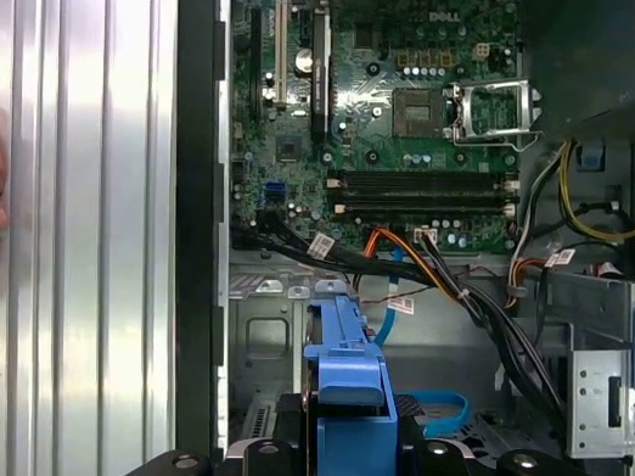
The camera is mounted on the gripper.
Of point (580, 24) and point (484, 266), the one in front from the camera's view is point (580, 24).
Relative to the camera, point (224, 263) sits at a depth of 0.260 m.
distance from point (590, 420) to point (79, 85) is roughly 0.462 m
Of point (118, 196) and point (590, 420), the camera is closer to point (590, 420).
